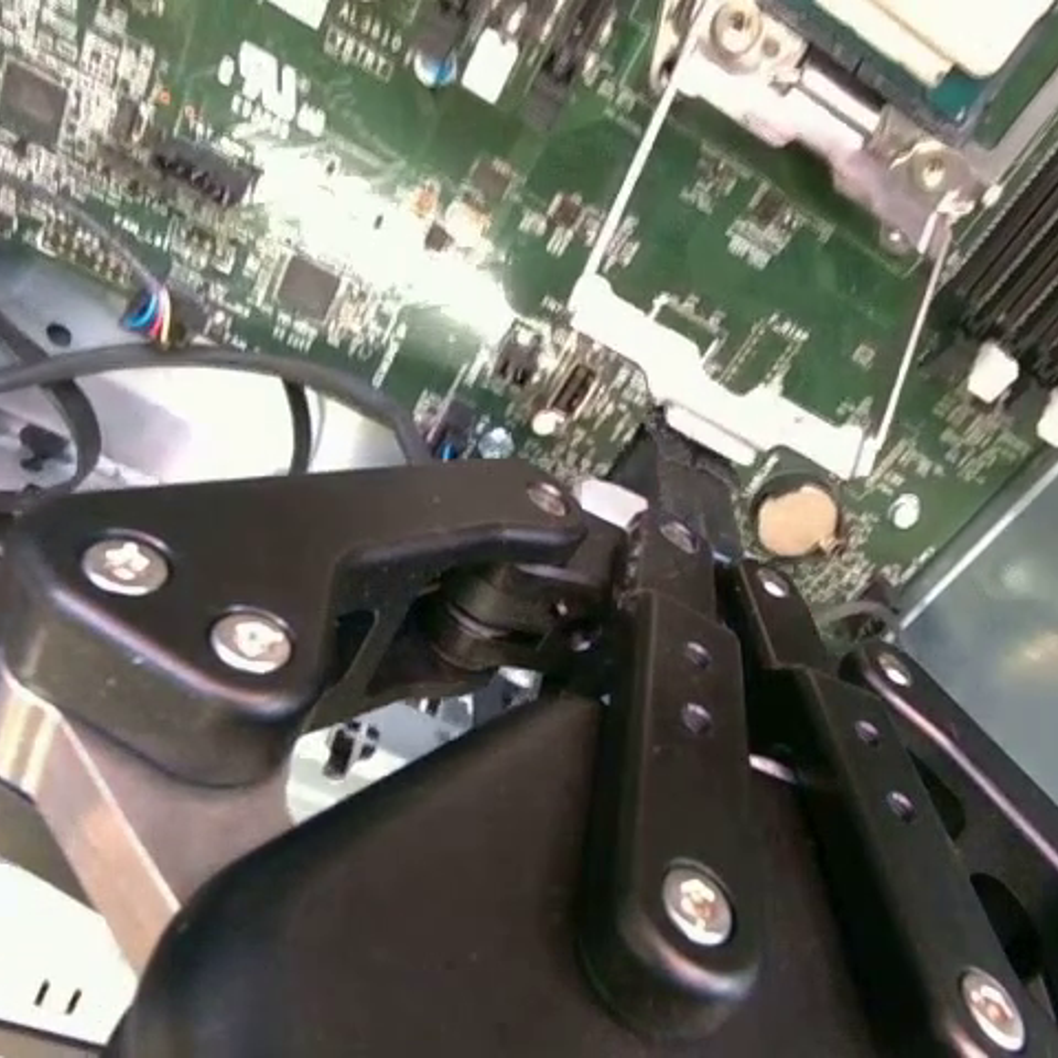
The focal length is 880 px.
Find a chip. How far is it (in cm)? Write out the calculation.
Pixel: (31, 100)
Endpoints: (20, 135), (41, 74)
Apparent size = sqrt((41 - 20)**2 + (135 - 74)**2) = 65 px
Actual size ~ 1.2 cm
Depth = focal length * actual size / apparent size = 880 * 1.2 / 65 = 16.2 cm
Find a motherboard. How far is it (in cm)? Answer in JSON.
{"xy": [384, 188], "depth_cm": 17.4}
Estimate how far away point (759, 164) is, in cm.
17.2
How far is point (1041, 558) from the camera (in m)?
0.195
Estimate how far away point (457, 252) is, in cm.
18.1
